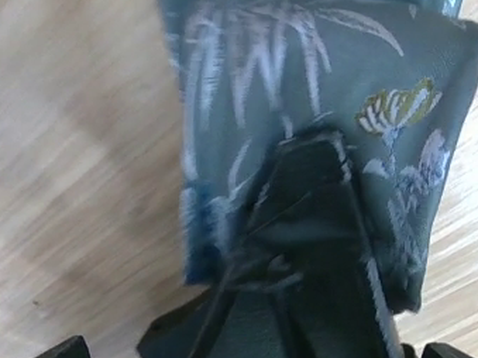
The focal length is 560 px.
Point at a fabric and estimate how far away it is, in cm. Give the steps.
Location: (305, 24)
Edges: (185, 115), (466, 115)
Span in the image = 466 − 185 = 281 px
Real span ≈ 6.1 cm
Depth = focal length × real span / span in the image = 560 × 6.1 / 281 = 12.2 cm
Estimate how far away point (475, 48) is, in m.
0.114
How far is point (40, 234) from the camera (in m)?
0.193
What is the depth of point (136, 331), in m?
0.241
